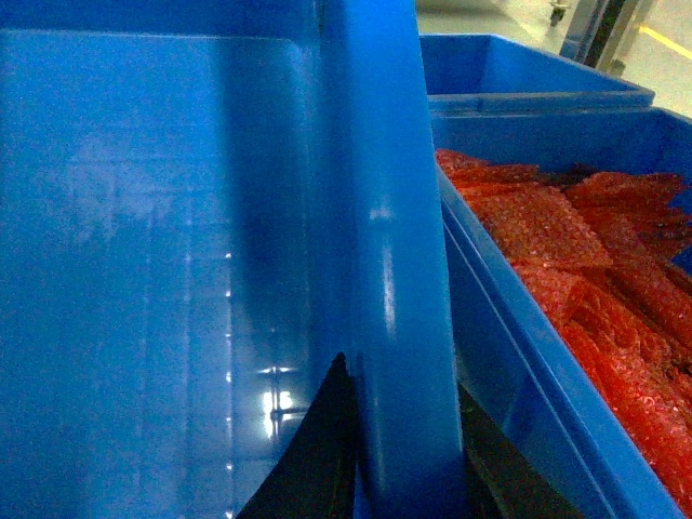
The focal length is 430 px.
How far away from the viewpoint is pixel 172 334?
8.69 inches

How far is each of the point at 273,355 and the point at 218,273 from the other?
2.11 inches

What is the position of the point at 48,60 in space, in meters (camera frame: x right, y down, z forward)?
(-0.178, -0.122, 0.250)

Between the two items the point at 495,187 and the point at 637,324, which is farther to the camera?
the point at 495,187

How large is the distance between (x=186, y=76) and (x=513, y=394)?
0.905 ft

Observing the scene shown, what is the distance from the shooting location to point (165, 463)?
0.202 meters

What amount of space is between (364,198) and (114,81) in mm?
248

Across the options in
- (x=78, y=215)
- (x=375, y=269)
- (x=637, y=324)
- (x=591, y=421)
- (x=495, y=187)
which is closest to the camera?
(x=375, y=269)

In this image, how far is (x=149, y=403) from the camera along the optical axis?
0.209 m

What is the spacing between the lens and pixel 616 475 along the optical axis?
0.182 meters

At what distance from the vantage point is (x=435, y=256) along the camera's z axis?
0.076 m

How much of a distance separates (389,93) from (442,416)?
60 mm

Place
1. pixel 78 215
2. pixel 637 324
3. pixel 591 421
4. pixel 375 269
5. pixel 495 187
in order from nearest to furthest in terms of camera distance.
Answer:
pixel 375 269 < pixel 591 421 < pixel 78 215 < pixel 637 324 < pixel 495 187

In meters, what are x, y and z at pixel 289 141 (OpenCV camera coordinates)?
(-0.039, -0.076, 0.256)

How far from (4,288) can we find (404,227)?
0.235 meters

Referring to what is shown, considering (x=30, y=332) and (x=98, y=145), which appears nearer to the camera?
(x=30, y=332)

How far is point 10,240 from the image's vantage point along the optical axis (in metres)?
0.226

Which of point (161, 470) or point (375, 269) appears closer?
point (375, 269)

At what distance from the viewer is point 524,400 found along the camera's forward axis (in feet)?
0.821

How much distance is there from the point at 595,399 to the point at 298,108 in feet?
0.724

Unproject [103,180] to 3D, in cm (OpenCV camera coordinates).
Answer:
(-14.1, -5.0, 24.0)

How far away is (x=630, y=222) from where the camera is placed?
1.557ft

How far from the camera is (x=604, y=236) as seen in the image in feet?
1.443
